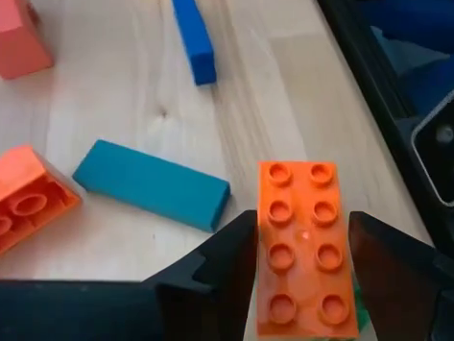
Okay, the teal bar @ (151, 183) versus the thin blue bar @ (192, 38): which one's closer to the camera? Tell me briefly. The teal bar is closest.
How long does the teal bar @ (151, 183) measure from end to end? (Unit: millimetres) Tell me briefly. 73 millimeters end to end.
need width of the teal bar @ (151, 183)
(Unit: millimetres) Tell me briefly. Somewhere near 26 millimeters.
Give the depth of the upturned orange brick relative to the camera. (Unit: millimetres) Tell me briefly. I'd say 127 millimeters.
